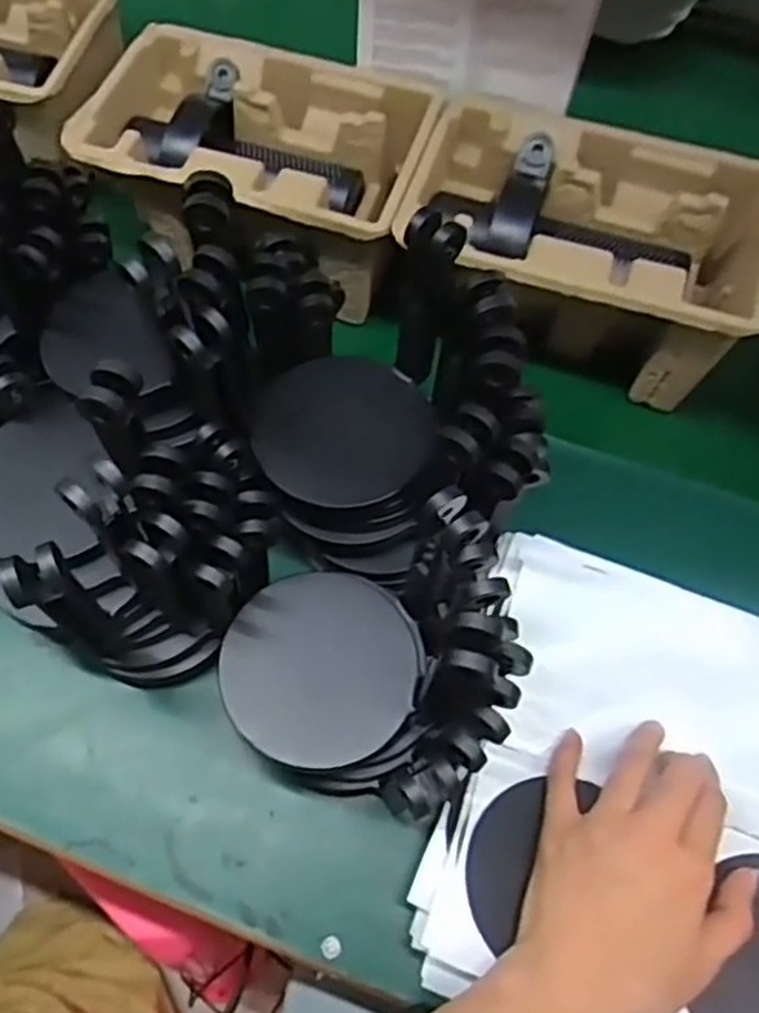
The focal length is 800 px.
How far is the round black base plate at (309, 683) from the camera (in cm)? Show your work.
Edge pixels: (218, 672), (423, 672)
True size ≈ 10.5 cm
Apparent size = 423 - 218 = 205 px
Depth = focal length × true size / apparent size = 800 × 10.5 / 205 = 41.0 cm
